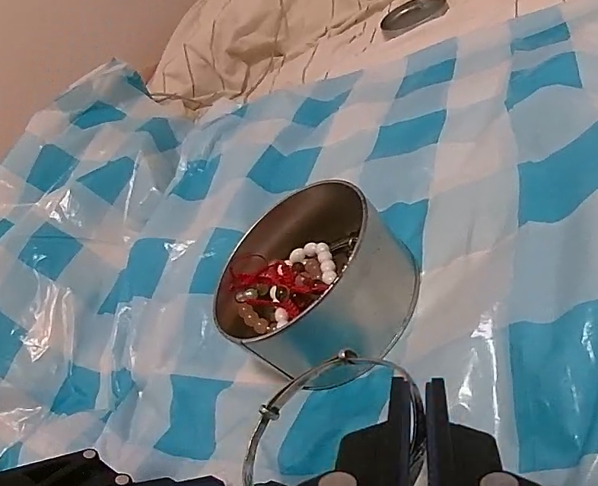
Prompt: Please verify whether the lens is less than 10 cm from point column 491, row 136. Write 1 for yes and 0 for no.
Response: 0

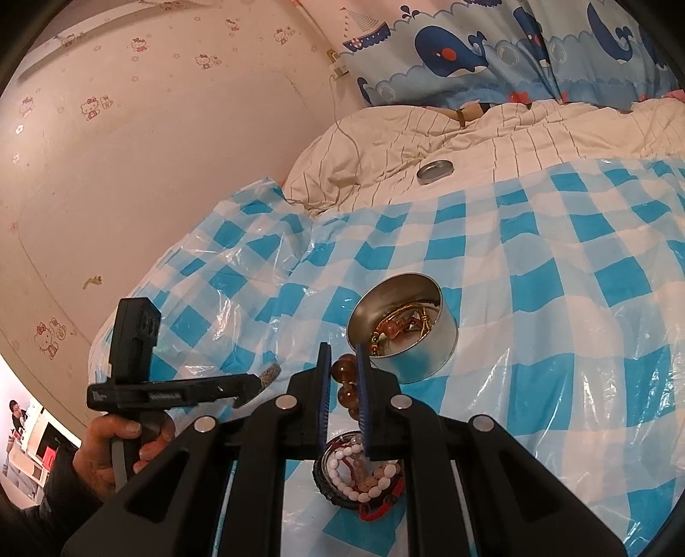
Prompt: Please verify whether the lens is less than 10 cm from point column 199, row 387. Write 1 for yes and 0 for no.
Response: 0

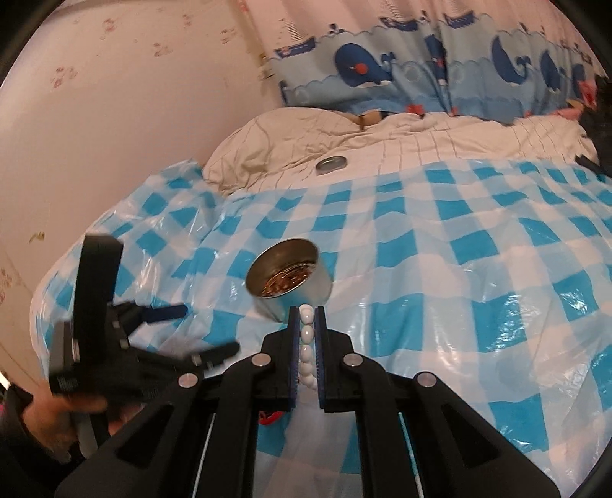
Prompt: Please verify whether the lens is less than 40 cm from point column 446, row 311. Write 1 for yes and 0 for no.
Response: 1

